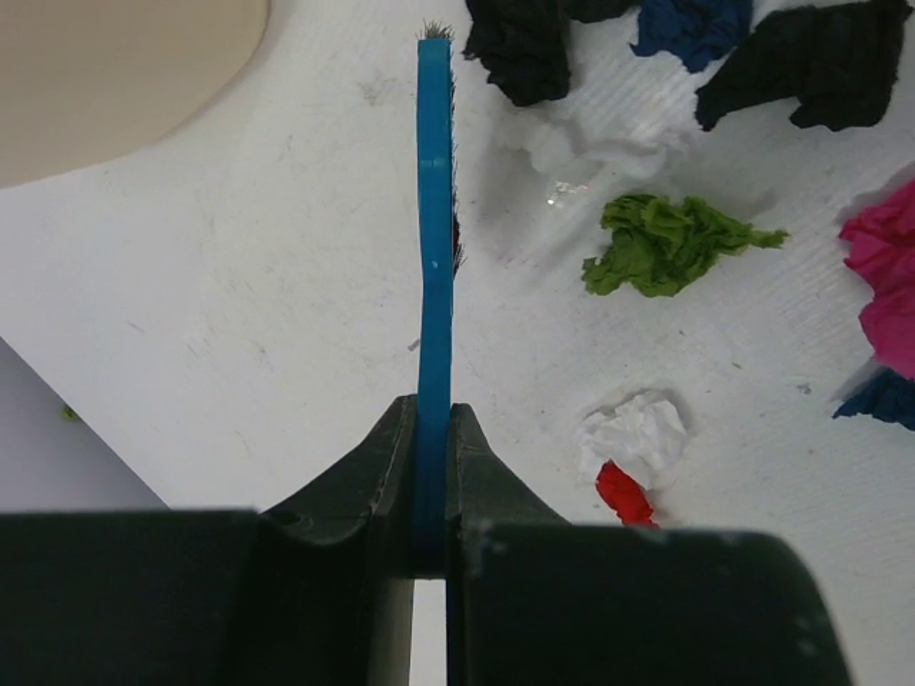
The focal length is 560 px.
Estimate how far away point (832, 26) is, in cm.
16.0
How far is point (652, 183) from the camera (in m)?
0.217
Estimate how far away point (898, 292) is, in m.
0.179
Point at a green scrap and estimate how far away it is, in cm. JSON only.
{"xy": [665, 243], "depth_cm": 21.1}
